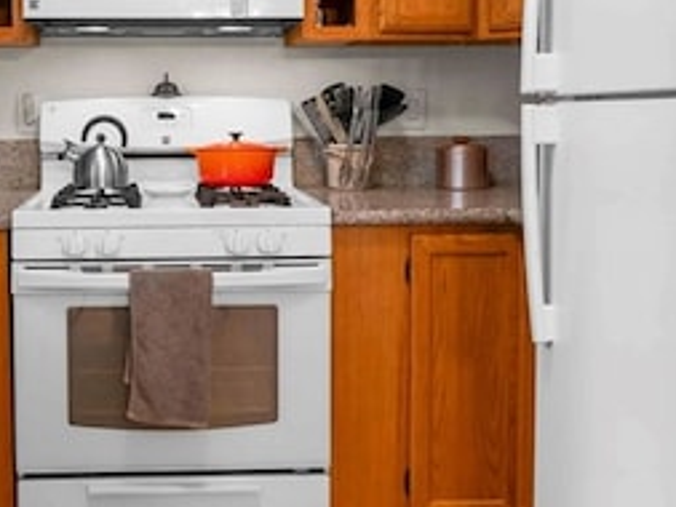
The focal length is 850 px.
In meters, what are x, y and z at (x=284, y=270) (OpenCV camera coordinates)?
(-0.14, 0.04, 2.11)

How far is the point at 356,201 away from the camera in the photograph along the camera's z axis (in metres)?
2.37

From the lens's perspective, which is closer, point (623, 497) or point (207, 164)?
point (623, 497)

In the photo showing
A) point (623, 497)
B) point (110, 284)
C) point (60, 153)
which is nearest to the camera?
point (623, 497)

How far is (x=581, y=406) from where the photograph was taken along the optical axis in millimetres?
1638

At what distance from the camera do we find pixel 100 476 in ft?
6.94

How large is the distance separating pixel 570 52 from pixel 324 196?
3.54 feet

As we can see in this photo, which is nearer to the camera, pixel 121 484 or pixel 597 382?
pixel 597 382

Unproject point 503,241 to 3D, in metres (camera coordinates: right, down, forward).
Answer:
(0.40, -0.04, 2.30)

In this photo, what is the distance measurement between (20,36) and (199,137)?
62 centimetres

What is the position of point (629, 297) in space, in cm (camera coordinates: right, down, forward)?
(44, 6, 146)

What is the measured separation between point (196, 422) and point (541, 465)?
758 millimetres

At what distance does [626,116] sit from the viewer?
4.62ft

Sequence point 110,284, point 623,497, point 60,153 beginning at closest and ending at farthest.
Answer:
point 623,497 < point 110,284 < point 60,153

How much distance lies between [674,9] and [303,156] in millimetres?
1623

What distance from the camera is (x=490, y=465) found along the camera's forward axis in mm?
2392

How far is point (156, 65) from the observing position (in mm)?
2639

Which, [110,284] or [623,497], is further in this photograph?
[110,284]

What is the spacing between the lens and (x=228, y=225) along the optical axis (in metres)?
2.07

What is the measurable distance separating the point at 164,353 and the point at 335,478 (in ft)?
1.88

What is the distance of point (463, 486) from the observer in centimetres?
239

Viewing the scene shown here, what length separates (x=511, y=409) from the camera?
93.4 inches

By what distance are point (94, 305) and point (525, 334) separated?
1085 mm
